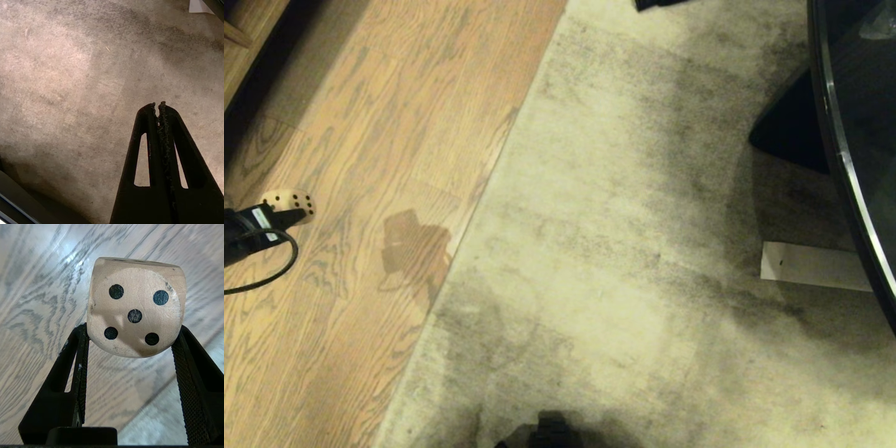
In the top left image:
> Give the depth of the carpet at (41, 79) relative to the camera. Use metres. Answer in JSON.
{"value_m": 0.532}
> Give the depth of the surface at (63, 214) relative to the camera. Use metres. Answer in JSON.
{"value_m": 0.495}
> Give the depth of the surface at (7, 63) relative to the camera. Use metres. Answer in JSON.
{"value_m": 0.536}
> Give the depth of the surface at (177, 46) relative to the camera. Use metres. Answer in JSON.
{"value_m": 0.496}
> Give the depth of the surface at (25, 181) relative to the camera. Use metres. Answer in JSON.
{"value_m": 0.556}
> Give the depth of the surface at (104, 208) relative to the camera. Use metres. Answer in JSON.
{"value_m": 0.542}
